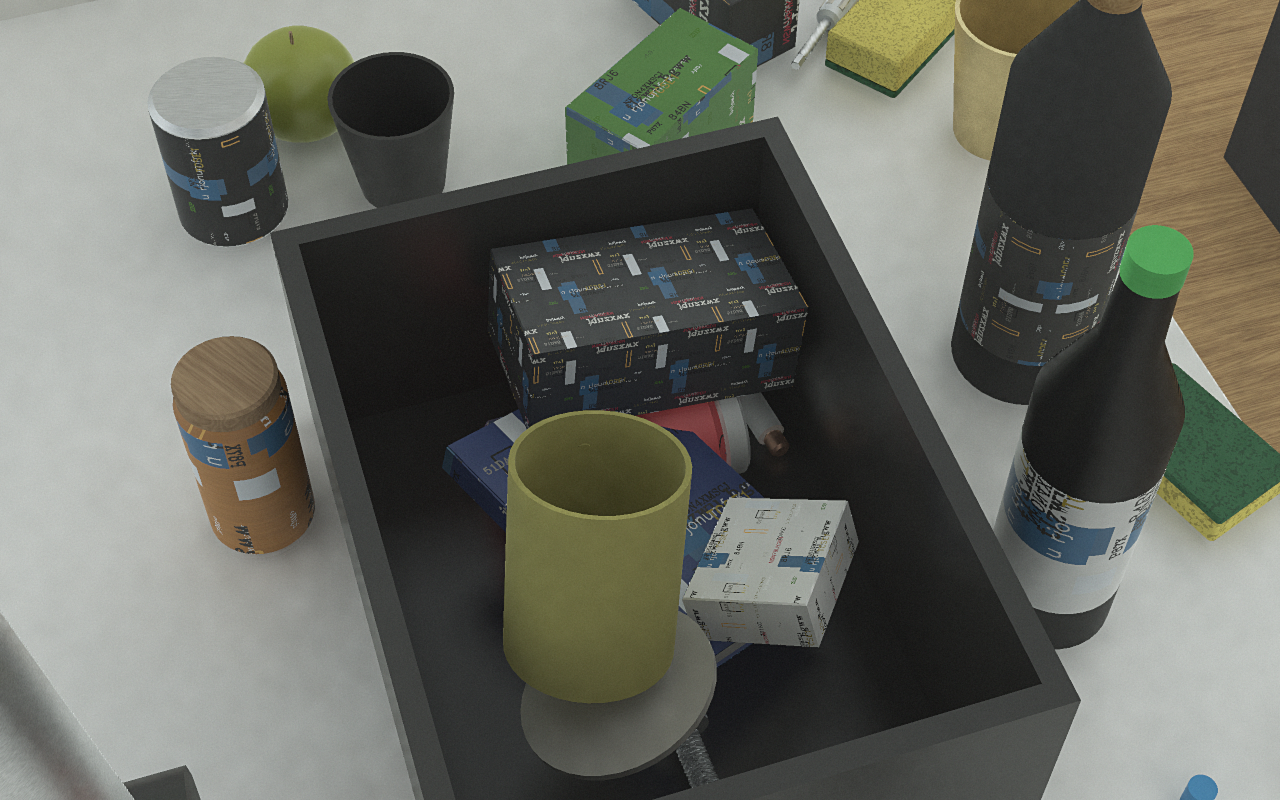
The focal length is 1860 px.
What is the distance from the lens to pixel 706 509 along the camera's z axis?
1037 millimetres

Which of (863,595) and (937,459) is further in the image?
(863,595)

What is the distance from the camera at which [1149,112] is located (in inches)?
38.92

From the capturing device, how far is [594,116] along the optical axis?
122.3 cm

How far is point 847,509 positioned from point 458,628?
9.56 inches

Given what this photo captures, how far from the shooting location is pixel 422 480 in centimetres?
113.3

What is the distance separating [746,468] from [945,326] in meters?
0.19

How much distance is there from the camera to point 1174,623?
1.08 metres

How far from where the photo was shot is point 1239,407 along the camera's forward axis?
2313 mm

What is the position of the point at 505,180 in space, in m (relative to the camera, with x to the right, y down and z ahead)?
(-0.076, -0.124, 1.055)

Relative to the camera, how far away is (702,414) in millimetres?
1079

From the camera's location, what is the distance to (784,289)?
105.5 cm

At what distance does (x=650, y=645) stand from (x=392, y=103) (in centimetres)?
52.5

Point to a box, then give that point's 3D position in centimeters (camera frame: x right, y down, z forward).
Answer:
[645, 317], at (0.3, -4.6, 103.0)

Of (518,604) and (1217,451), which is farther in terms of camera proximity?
(1217,451)

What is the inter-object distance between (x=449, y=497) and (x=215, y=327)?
0.21 meters

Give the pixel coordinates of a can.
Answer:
(219, 150)

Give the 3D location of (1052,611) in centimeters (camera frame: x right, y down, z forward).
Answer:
(22.9, 11.8, 103.4)

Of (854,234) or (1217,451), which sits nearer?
(1217,451)
